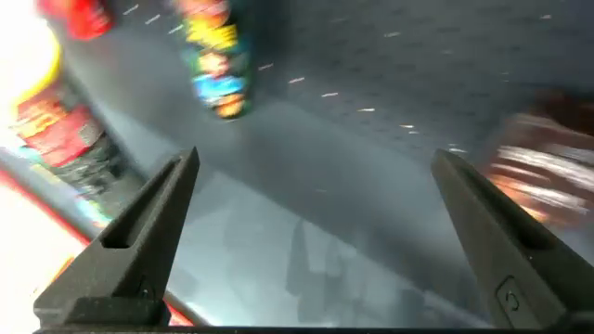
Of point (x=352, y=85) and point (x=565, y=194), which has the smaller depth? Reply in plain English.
Point (x=565, y=194) is closest.
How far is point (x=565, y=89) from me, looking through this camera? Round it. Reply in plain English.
The depth is 28 centimeters.
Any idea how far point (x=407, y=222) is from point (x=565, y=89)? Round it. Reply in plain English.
Best guess: 20 centimeters.
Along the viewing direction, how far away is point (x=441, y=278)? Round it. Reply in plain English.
32 centimeters from the camera.
